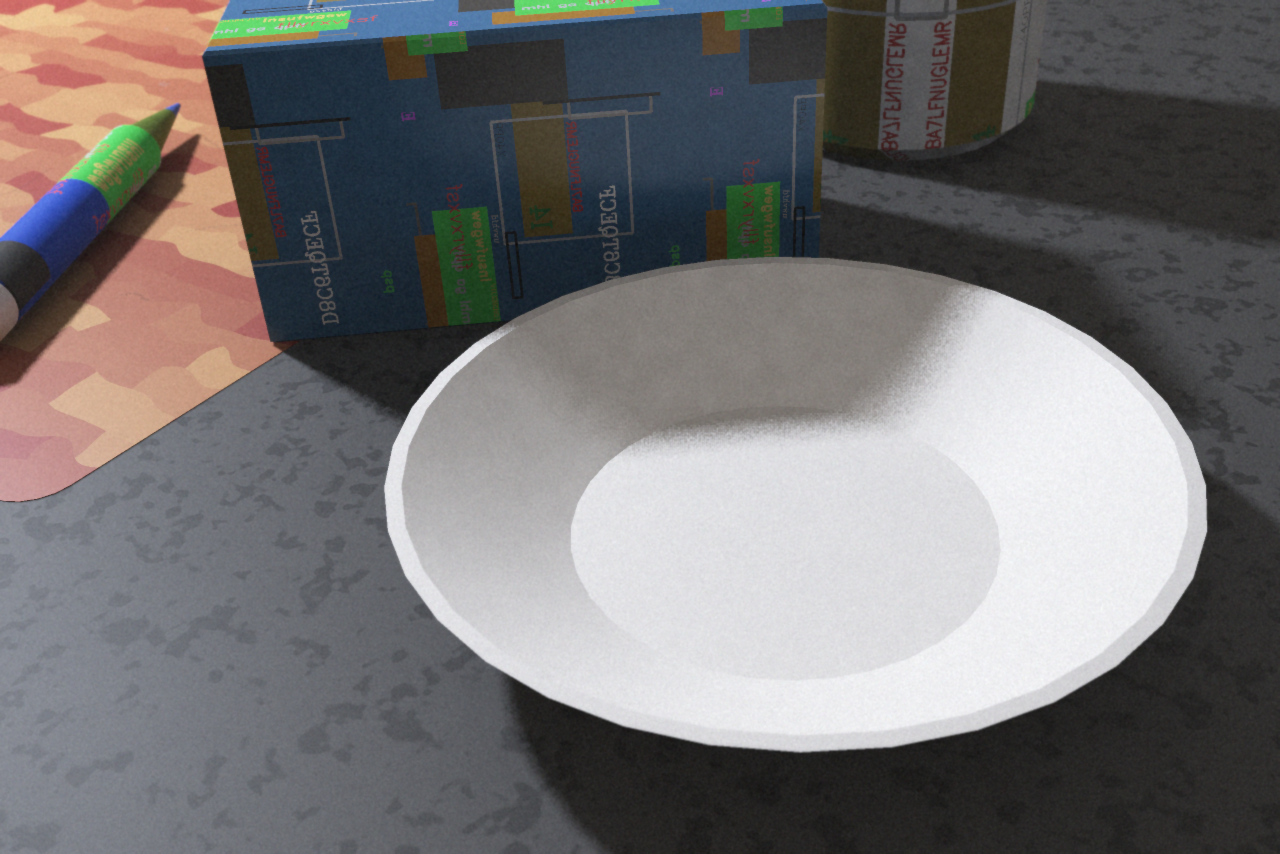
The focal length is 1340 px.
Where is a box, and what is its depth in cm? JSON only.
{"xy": [509, 149], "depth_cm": 30.2}
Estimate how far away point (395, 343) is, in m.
0.322
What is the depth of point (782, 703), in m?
0.208
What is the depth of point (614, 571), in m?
0.245
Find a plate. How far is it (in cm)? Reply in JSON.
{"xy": [796, 503], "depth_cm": 25.8}
